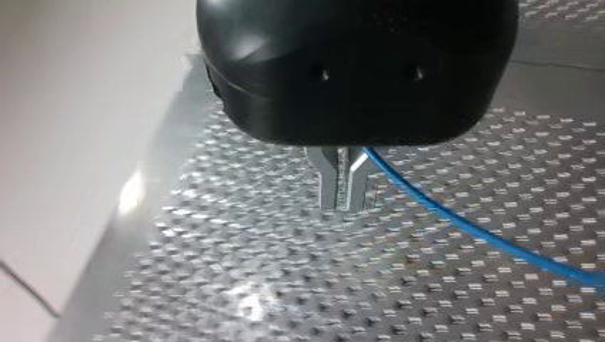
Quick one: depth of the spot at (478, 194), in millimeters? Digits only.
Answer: 385
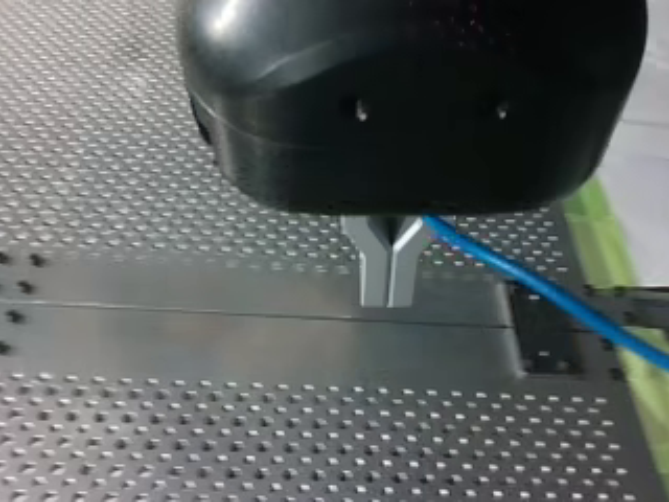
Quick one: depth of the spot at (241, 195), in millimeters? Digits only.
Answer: 634
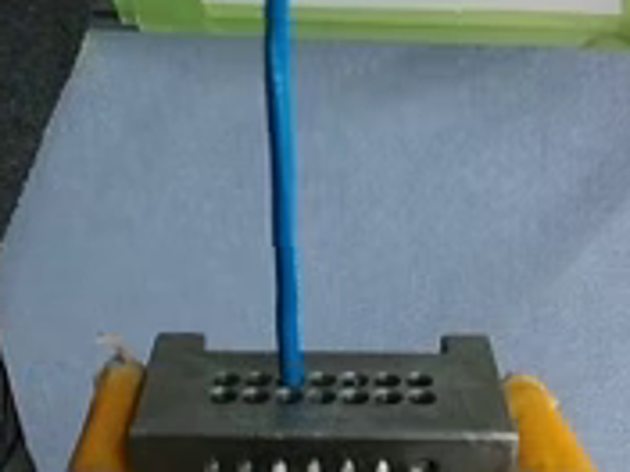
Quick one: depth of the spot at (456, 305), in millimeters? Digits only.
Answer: 767
